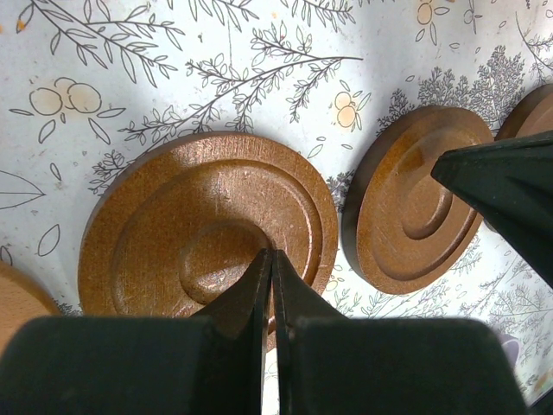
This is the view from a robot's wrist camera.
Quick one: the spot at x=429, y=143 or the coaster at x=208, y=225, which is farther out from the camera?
spot at x=429, y=143
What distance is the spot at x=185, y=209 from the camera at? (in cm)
12.4
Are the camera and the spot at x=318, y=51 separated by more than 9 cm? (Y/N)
Y.
